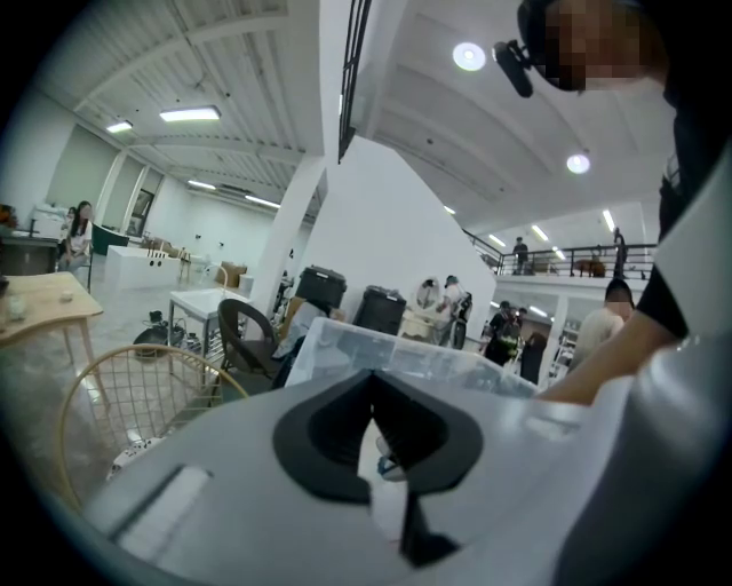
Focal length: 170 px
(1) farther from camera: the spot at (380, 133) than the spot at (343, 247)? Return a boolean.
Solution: true
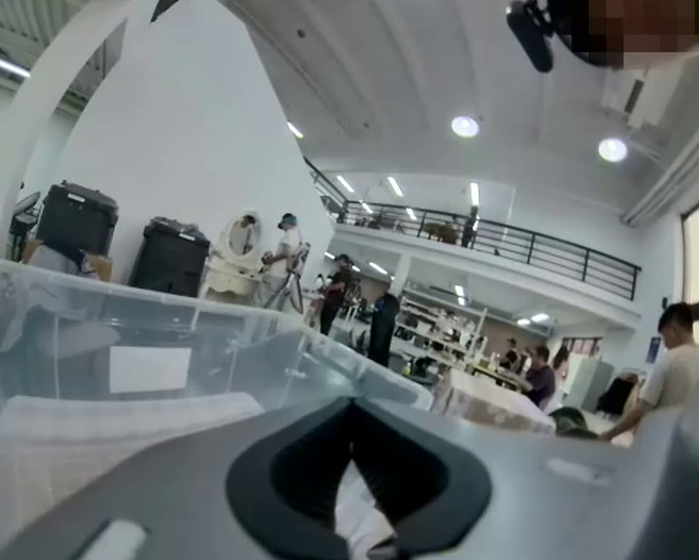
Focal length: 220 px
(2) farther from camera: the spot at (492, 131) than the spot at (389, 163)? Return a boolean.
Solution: false
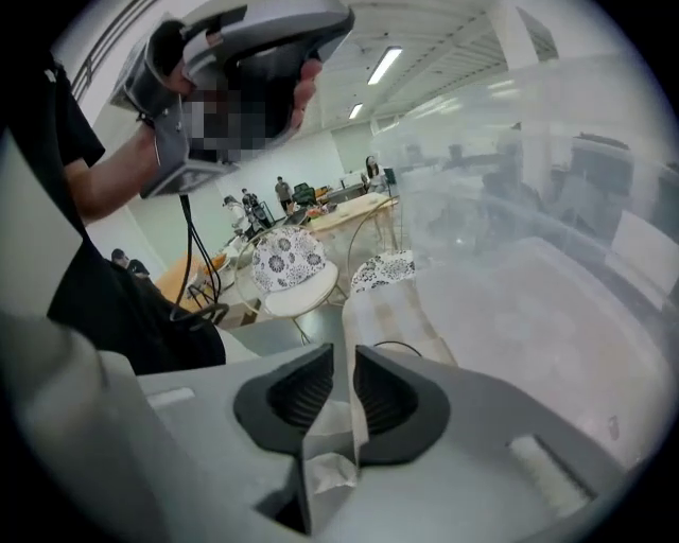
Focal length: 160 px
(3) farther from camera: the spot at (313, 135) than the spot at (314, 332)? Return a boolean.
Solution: true
